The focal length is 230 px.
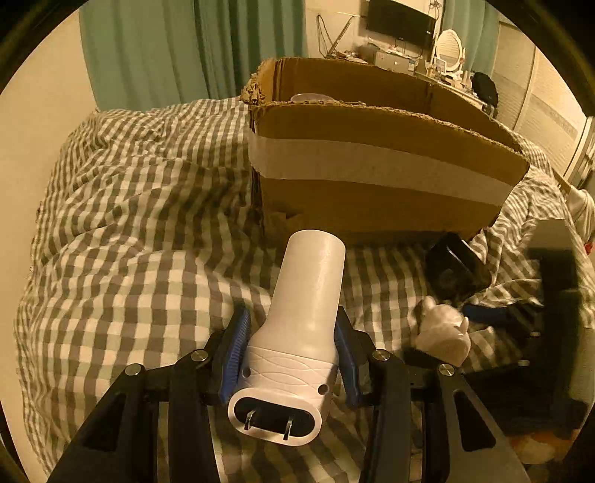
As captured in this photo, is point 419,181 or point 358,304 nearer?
point 419,181

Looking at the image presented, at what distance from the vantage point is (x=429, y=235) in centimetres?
19.9

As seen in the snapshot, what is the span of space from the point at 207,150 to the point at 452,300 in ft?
1.232

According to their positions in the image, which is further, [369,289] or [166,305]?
[369,289]

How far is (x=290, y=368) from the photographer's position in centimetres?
8.0

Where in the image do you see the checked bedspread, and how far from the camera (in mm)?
(130, 222), 164 mm

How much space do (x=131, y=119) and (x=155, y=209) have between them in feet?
0.976

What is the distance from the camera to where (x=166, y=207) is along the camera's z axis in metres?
0.178

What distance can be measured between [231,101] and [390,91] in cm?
35.9

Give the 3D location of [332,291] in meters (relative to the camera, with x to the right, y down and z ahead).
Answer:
(0.020, 0.017, 0.104)

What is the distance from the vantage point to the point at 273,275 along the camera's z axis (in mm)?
197

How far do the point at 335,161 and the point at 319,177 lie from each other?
1.5cm

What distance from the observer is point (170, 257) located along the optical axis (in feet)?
0.469

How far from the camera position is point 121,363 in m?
0.087

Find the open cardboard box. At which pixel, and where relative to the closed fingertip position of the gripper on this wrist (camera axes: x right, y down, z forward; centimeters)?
(372, 207), offset (6.3, -7.0, 3.1)

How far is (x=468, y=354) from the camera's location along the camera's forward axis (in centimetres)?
13.1

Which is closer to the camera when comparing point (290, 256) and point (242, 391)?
point (242, 391)

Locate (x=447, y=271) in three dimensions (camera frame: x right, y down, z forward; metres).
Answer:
(0.153, 0.016, 0.182)

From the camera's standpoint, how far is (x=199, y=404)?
0.176 ft

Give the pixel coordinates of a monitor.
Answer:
[402, 22]
